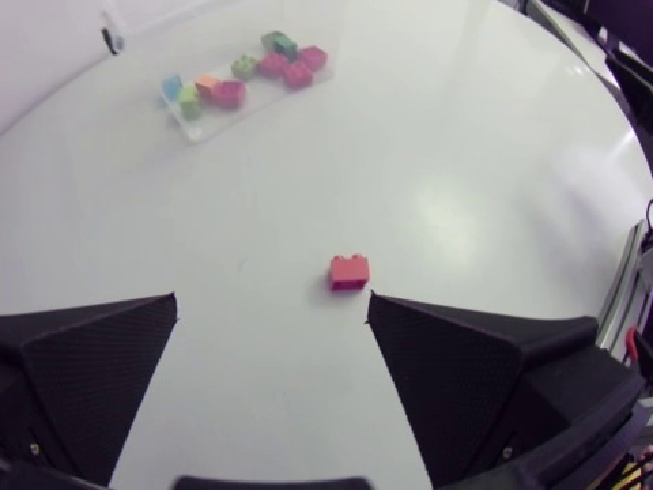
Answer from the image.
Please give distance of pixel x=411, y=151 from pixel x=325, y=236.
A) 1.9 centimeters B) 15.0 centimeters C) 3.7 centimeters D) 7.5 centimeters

B

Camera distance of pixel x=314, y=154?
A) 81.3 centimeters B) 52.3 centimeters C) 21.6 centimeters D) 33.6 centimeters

D

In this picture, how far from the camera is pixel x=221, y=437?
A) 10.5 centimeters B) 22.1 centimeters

B

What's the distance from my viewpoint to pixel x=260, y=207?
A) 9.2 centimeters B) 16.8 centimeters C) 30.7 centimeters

C

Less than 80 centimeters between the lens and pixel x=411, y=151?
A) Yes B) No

A

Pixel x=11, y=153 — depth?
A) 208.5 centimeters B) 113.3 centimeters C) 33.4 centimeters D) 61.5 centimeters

C

